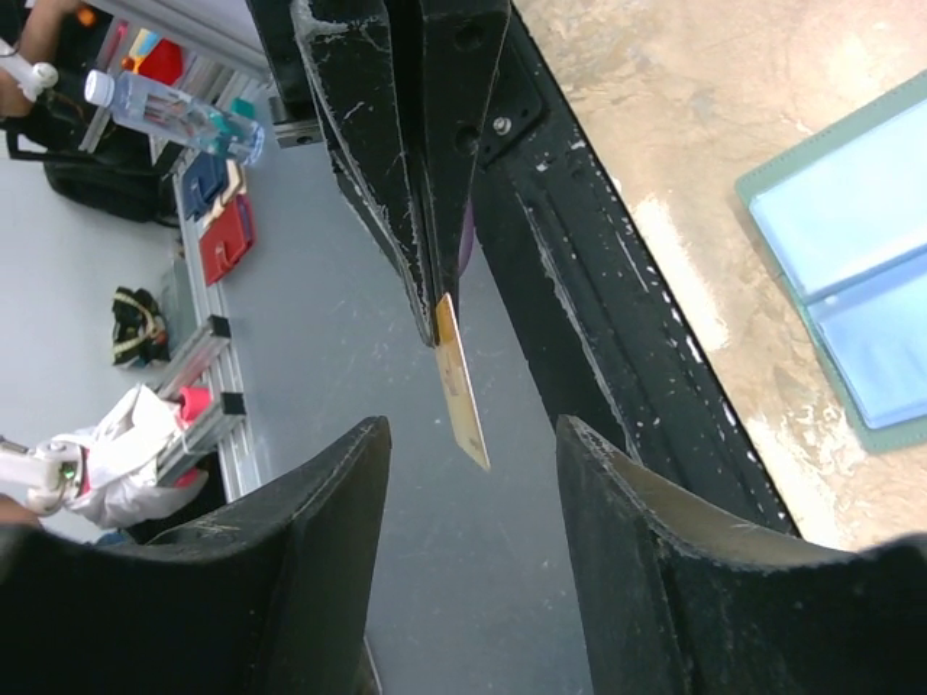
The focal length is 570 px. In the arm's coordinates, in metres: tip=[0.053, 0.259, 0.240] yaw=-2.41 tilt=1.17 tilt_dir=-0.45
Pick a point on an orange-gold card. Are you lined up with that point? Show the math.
Orange-gold card: pixel (452, 362)
Spot straight below the gripper: (743, 430)
Gap right in the picture ~ -0.036 m
Gap up in the picture ~ 0.023 m
Picture right, in the arm's axes = (cos(yaw), sin(yaw)) = (cos(-2.41), sin(-2.41)) = (-0.744, -0.668)
Picture up, in the arm's axes = (-sin(yaw), cos(yaw)) = (0.668, -0.744)
Move = gap right * picture right + gap up * picture up = -0.036 * (-0.744, -0.668) + 0.023 * (0.668, -0.744) = (0.042, 0.007) m
Target = tip + move = (0.053, 0.259) + (0.042, 0.007) = (0.095, 0.266) m
Distance to move = sqrt(0.042**2 + 0.007**2) = 0.043 m
Lined up (within 0.02 m)? 0.043 >= 0.02, so no
